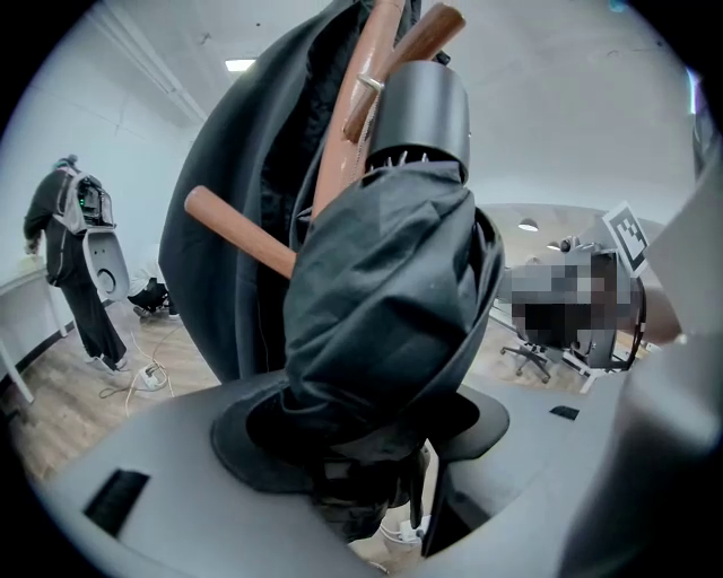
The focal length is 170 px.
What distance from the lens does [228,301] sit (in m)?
0.17

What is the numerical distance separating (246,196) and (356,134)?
11.3cm

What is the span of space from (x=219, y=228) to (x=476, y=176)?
14.947ft

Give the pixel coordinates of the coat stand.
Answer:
(351,125)

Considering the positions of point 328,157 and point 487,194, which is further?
point 487,194

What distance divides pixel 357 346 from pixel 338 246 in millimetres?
39

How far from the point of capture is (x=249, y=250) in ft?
0.32

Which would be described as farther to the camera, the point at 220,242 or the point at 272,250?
the point at 220,242

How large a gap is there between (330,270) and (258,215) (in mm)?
123

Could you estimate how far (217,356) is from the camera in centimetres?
18.1

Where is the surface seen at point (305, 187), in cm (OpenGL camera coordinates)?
(-5.7, 9.9, -15.2)

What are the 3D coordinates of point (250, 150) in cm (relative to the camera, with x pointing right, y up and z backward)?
(-10.7, 13.0, -11.9)

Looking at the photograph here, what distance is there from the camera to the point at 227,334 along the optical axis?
6.89 inches

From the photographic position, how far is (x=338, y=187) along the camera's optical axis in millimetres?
103

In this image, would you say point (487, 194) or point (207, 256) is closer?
point (207, 256)

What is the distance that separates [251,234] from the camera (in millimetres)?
94

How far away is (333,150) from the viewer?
98 millimetres

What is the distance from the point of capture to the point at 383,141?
72 mm
